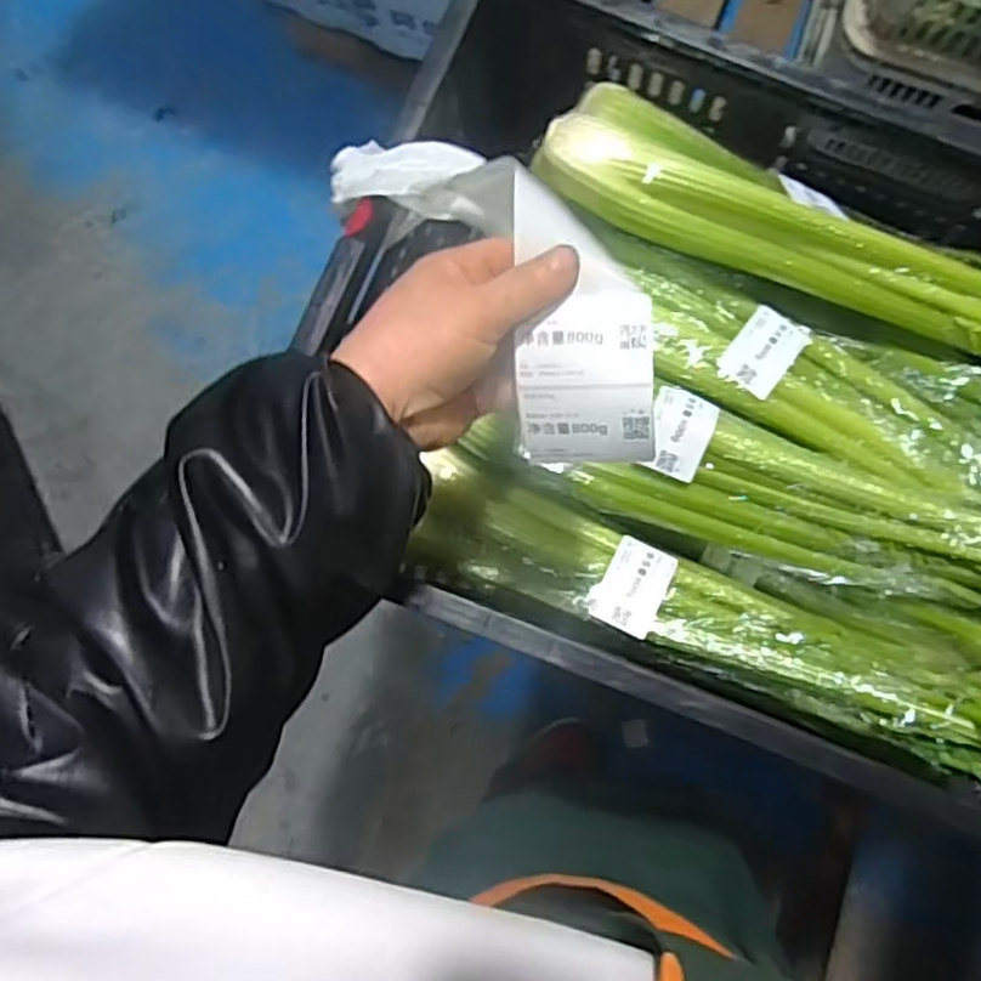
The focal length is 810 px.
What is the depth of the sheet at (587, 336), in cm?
36.9
